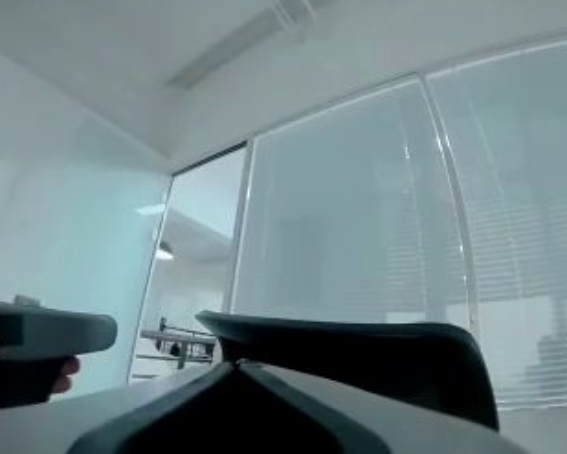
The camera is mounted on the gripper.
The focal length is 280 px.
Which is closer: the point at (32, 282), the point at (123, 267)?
point at (32, 282)
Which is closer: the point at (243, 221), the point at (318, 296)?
point at (318, 296)
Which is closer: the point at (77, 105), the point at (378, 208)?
point at (378, 208)
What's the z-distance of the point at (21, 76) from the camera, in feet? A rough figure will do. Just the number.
4
